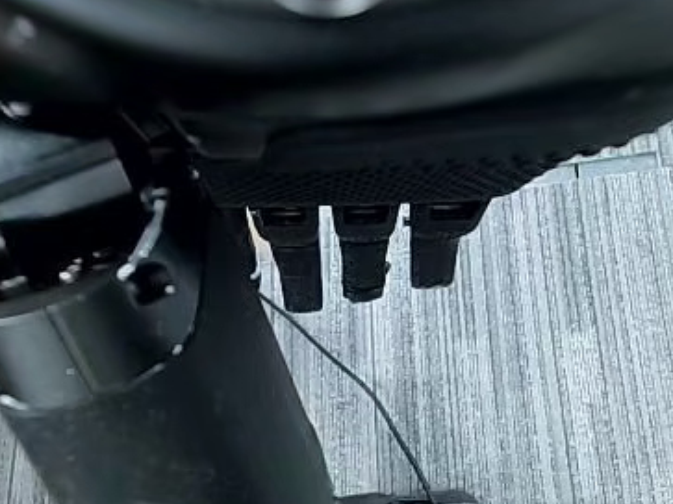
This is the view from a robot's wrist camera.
The camera is separated from point (6, 49) by 0.048m.
The camera is separated from point (499, 0) by 0.048m.
The camera is separated from point (251, 403) by 0.066m.
